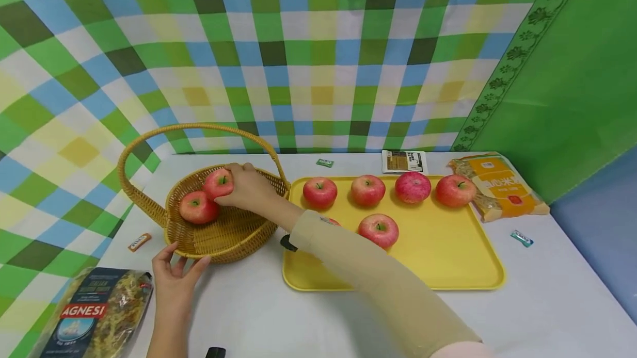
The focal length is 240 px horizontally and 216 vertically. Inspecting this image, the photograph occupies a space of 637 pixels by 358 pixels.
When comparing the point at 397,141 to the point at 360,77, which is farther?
the point at 397,141

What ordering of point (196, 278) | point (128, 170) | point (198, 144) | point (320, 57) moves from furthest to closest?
point (198, 144)
point (128, 170)
point (320, 57)
point (196, 278)

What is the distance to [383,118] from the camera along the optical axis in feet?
2.070

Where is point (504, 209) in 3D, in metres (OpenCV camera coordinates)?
(0.426, 0.077, 0.555)

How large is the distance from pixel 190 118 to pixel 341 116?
0.409 m

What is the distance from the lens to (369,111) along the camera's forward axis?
62.2 centimetres

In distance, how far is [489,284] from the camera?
0.458 m

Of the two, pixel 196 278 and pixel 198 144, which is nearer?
pixel 196 278

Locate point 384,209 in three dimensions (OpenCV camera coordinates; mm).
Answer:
(161, 82, 590)

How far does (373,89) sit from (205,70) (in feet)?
1.278

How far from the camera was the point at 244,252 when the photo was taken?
0.484 meters

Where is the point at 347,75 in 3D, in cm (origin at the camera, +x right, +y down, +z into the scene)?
(6.5, -25.7, 54.5)

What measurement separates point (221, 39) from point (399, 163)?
53.0cm

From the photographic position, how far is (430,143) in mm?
713

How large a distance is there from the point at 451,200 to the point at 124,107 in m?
0.787

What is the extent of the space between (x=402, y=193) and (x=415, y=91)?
26.8 cm

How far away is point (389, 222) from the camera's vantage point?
1.591 feet

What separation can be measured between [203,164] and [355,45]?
637mm

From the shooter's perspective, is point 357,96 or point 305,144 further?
point 305,144

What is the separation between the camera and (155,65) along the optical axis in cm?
53.2

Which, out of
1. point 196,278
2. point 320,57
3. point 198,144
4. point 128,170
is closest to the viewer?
point 196,278

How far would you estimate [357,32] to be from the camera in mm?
473

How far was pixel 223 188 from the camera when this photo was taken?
1.544 feet
